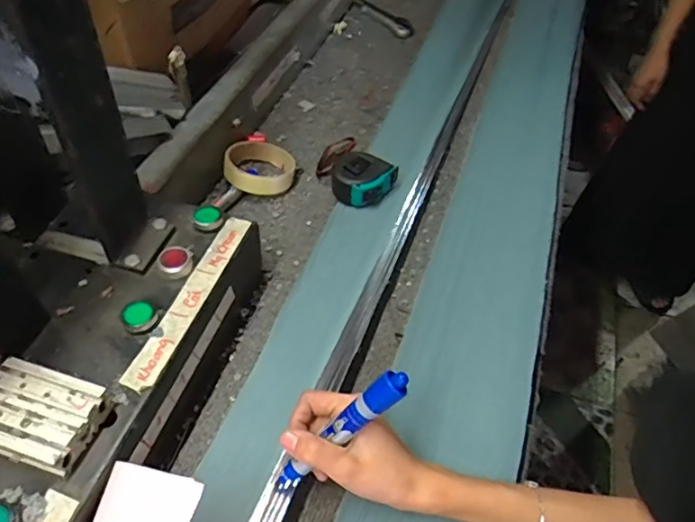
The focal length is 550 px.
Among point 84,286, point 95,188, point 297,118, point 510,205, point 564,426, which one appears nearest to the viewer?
point 95,188

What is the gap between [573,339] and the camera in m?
1.82

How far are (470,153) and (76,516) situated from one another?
24.71 inches

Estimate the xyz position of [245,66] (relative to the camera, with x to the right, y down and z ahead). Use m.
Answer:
(-0.136, -0.260, 0.733)

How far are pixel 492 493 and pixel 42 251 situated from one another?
0.44 m

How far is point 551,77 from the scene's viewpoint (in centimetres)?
96.9

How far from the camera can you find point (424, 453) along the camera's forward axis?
0.47 meters

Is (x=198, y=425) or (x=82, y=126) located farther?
(x=198, y=425)

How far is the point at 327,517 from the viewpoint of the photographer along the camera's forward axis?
0.44 metres

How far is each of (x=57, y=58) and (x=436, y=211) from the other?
1.490ft

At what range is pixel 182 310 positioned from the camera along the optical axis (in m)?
0.47

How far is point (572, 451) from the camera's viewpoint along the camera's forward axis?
158.1 cm

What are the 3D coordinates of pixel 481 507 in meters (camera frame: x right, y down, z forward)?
(0.095, 0.175, 0.392)

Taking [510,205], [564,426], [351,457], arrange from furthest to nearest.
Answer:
1. [564,426]
2. [510,205]
3. [351,457]

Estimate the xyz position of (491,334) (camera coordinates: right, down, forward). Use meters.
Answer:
(0.144, 0.073, 0.550)

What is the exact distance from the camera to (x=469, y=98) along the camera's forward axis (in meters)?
0.82

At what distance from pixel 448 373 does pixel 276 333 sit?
17.3cm

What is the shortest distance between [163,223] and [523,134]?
599 millimetres

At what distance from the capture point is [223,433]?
0.47m

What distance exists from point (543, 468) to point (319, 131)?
1224 millimetres

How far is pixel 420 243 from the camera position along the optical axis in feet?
2.12

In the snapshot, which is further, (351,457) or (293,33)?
(293,33)

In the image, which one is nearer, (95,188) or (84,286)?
(95,188)
